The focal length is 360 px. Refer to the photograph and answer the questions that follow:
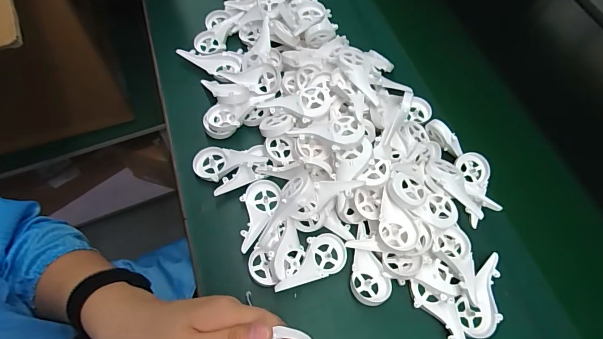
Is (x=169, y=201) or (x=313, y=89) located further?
(x=169, y=201)

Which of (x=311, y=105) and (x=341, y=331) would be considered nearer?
(x=341, y=331)

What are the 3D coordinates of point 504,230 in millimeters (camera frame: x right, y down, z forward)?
(248, 74, 435)

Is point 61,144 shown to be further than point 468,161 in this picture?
Yes

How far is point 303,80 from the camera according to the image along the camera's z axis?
1.668 ft

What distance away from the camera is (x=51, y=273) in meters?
0.331

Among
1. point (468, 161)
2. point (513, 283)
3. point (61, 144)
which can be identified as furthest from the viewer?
point (61, 144)

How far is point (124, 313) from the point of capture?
0.934 ft

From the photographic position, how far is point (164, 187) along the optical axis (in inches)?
45.63

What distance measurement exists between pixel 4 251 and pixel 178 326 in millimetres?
205

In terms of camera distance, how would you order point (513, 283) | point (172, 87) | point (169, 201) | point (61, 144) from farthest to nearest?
point (169, 201) > point (61, 144) > point (172, 87) > point (513, 283)

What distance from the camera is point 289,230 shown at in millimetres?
411

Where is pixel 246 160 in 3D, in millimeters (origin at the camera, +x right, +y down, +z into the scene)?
(-70, -12, 448)

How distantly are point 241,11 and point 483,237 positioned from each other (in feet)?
1.578

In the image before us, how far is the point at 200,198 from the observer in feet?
1.460

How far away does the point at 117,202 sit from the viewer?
1.104 meters

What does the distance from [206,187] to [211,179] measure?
0.040ft

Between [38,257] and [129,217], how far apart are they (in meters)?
0.820

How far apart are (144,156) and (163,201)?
0.204 m

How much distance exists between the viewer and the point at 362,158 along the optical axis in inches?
16.31

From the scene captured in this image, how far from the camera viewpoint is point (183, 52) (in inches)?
21.06

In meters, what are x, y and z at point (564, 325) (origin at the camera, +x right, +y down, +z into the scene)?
(0.297, 0.176, 0.403)

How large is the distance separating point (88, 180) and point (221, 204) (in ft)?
2.695
